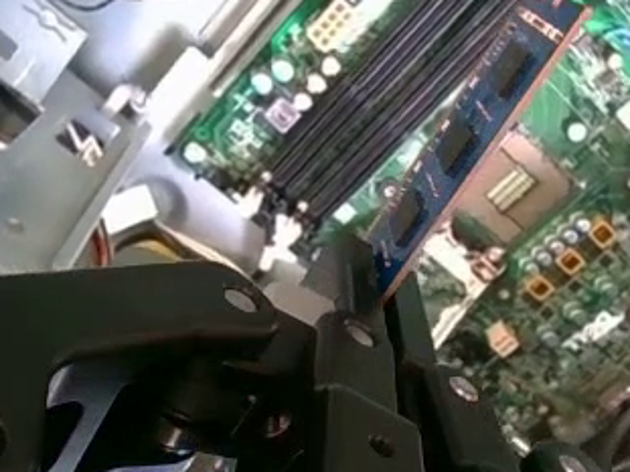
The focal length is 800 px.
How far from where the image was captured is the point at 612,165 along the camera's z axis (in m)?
0.35

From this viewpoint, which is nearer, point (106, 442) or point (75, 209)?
point (106, 442)

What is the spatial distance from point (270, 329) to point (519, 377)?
0.31m

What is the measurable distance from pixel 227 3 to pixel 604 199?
0.18m

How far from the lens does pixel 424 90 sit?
328 millimetres

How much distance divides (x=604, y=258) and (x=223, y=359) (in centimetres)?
29.8

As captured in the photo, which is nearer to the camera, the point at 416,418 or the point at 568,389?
the point at 416,418

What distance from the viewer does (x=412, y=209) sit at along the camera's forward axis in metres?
0.15

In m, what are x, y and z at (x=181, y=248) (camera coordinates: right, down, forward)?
(-0.060, 0.006, 0.363)

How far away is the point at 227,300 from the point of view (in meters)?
0.11

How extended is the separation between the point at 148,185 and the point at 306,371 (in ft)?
0.87

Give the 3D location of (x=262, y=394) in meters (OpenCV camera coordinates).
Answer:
(-0.007, 0.021, 0.107)

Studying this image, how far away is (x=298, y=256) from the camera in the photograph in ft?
1.19

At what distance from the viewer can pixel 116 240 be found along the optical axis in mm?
349

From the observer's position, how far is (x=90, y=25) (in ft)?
1.11

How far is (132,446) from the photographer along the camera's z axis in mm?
103

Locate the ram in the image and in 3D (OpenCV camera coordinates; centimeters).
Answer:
(475, 140), at (2.8, -1.6, 13.9)
